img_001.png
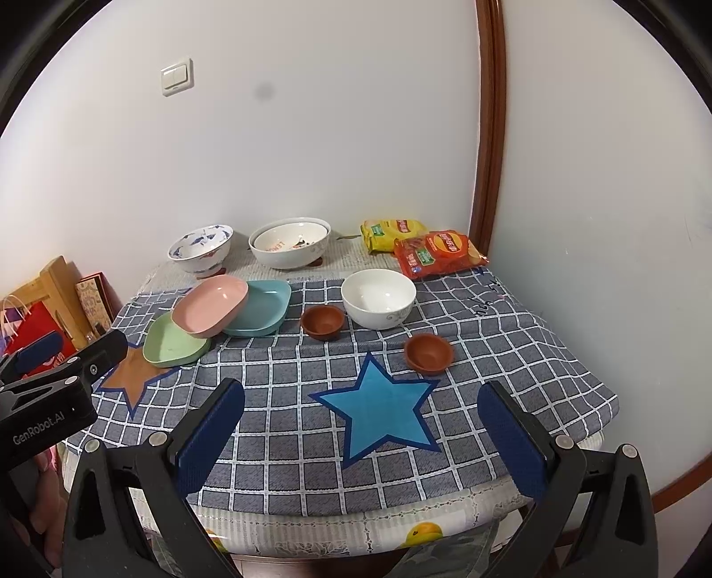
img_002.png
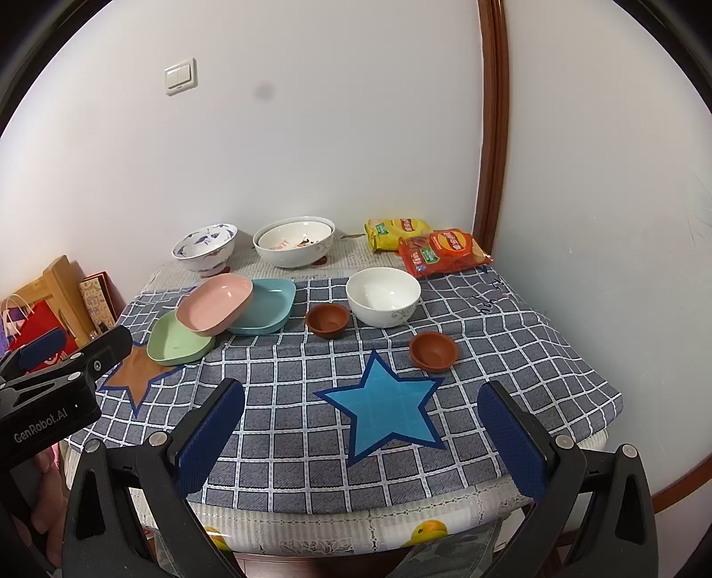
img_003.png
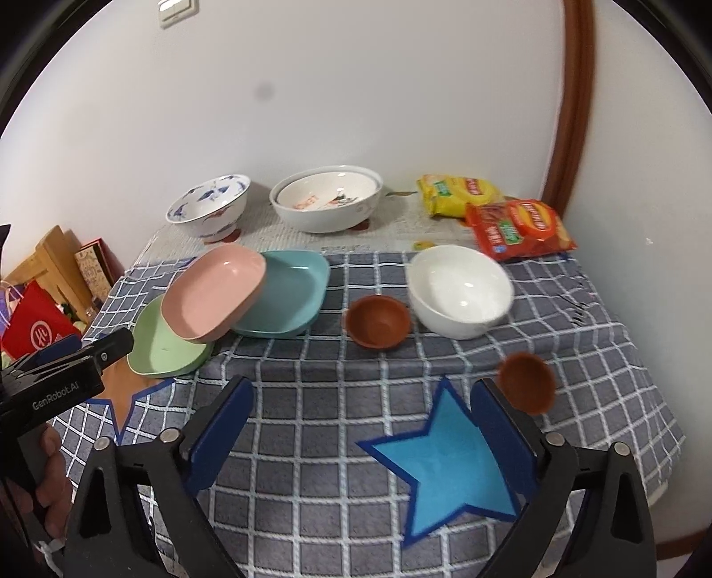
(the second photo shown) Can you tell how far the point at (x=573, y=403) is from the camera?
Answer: It's 29.6 centimetres away.
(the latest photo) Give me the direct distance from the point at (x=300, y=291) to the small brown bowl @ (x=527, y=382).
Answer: 30.2 centimetres
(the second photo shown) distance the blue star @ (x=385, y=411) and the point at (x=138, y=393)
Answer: Roughly 40.9 centimetres in a straight line.
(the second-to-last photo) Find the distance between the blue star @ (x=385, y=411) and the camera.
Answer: Approximately 33.1 centimetres.
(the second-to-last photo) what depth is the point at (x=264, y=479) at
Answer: The camera is 25.4 centimetres from the point at (x=264, y=479).
